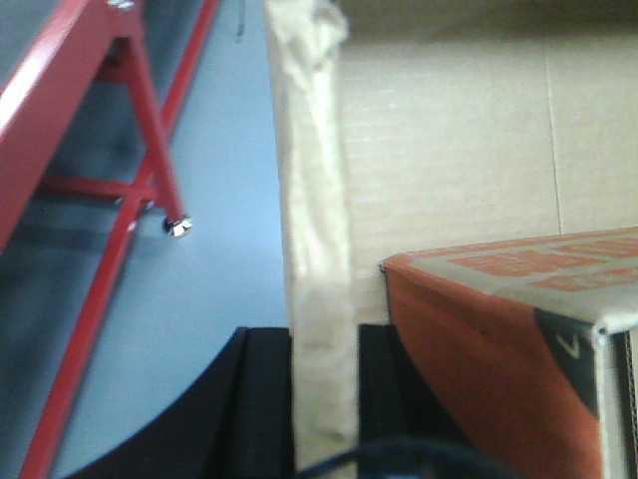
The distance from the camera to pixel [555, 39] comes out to 27.4 cm.
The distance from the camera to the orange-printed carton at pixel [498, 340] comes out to 17.8 cm.
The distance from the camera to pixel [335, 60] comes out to 8.5 cm.
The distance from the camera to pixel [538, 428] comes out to 16.7 cm.
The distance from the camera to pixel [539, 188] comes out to 26.8 cm.
